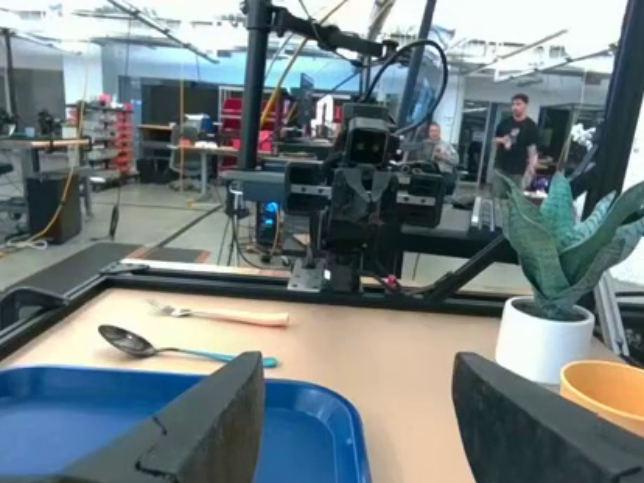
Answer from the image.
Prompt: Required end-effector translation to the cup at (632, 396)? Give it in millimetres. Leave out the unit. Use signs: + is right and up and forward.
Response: [+219, -144, +217]

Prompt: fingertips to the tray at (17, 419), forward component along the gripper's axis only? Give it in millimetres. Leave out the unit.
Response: 282

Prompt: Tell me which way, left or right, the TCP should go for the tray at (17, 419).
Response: left

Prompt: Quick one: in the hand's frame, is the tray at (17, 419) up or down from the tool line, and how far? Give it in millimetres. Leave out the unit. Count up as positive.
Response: -210

